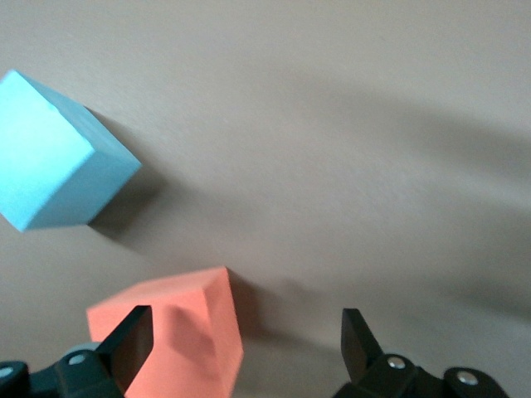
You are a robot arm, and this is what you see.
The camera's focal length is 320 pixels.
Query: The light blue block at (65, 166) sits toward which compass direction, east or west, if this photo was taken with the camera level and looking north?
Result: West.
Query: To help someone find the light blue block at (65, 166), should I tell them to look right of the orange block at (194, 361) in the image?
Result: No.
